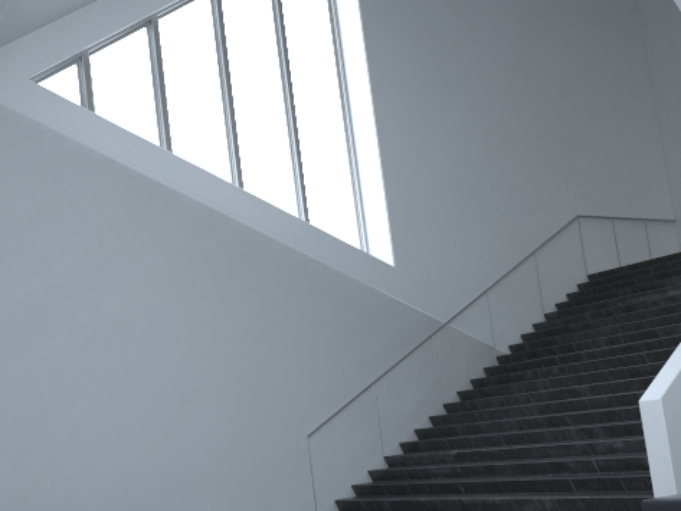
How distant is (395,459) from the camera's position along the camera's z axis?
743 inches

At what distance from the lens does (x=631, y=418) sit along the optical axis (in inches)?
617

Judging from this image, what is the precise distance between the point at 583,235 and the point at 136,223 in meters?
10.2

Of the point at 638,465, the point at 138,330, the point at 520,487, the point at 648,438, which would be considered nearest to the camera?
the point at 648,438

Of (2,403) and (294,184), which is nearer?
(2,403)

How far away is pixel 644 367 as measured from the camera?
1695 cm

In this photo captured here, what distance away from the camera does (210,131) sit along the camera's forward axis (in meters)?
18.7

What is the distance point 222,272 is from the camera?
690 inches

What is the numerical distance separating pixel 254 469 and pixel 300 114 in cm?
587

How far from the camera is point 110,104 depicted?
686 inches

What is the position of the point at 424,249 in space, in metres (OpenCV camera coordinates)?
(1.32, -0.09, 20.66)

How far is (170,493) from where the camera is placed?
53.2ft

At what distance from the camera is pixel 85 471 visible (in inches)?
604

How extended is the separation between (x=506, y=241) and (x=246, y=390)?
666 cm

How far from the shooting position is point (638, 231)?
25.3 metres

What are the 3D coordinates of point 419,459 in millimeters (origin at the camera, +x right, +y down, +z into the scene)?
(1108, 2899, 18333)

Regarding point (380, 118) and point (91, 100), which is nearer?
point (91, 100)

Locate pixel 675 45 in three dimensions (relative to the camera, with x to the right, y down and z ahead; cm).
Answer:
(663, -418, 2611)

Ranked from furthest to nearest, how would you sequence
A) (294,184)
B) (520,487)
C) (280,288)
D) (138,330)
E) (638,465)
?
(294,184) → (280,288) → (138,330) → (520,487) → (638,465)

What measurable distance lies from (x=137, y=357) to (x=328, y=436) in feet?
11.5

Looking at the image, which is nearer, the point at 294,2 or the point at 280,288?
the point at 280,288

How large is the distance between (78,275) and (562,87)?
11.9 metres

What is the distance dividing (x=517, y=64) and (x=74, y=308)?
36.1 feet
